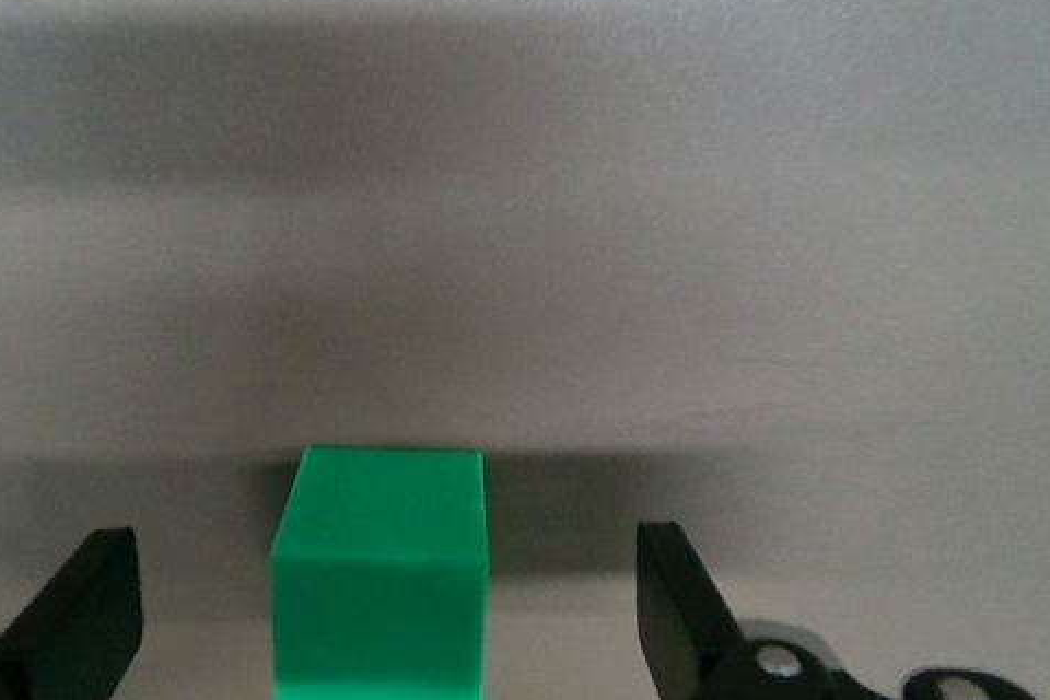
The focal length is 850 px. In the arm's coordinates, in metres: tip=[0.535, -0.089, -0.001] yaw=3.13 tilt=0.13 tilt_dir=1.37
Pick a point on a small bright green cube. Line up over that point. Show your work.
Small bright green cube: at (379, 558)
Going straight down, the gripper lands at: (389, 541)
Error right in the picture ≈ 0.002 m
Error up in the picture ≈ 0.016 m (measured in the arm's xy plane; from this camera angle, the point appears below the landing spot)
Picture right, in the arm's axes = (cos(yaw), sin(yaw)) = (cos(3.13), sin(3.13)) = (-1.000, 0.012)
Picture up, in the arm's axes = (-sin(yaw), cos(yaw)) = (-0.012, -1.000)
Move = error right × picture right + error up × picture up = 0.002 × (-1.000, 0.012) + 0.016 × (-0.012, -1.000) = (-0.002, -0.016) m
Goal = tip + move = (0.535, -0.089) + (-0.002, -0.016) = (0.533, -0.105) m
Distance to move = √((-0.002)² + (-0.016)²) = 0.016 m
Lined up already (within 0.02 m)? 0.016 < 0.02, so yes
